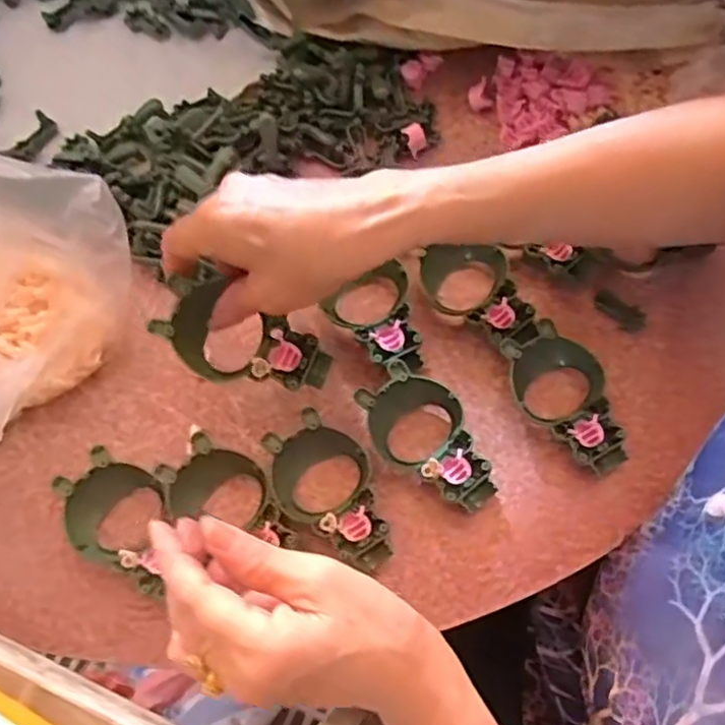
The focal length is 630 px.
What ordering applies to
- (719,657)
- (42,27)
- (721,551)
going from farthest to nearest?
(42,27) > (721,551) > (719,657)

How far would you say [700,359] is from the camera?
42.0 cm

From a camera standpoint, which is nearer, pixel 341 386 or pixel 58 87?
pixel 341 386

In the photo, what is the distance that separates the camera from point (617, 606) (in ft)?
1.096

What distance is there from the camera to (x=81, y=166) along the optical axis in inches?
19.25

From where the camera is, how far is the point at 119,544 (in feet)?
1.332

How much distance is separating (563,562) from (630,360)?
0.482 ft

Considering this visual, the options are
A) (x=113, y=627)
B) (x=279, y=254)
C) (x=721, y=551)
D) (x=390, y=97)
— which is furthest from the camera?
(x=390, y=97)

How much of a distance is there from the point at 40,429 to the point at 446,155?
1.146ft

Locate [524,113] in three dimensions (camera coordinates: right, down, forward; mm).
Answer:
(124, -185, 493)

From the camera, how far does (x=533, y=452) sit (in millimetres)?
403

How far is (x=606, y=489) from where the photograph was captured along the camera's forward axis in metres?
0.388

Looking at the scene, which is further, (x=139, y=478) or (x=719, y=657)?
(x=139, y=478)

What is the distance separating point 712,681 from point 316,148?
42.8 centimetres

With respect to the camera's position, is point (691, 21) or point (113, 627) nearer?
point (113, 627)

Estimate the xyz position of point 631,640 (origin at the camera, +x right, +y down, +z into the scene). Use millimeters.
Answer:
(144, 148, 311)

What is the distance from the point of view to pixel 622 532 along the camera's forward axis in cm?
37.6

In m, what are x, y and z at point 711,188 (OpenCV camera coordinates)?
(0.190, -0.093, 0.340)

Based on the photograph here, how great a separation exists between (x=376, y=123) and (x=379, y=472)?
0.263m

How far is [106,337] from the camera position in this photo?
0.444 metres

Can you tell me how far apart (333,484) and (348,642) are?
6.20 inches

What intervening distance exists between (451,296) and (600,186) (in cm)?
13.8

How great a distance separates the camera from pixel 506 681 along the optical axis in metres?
0.486
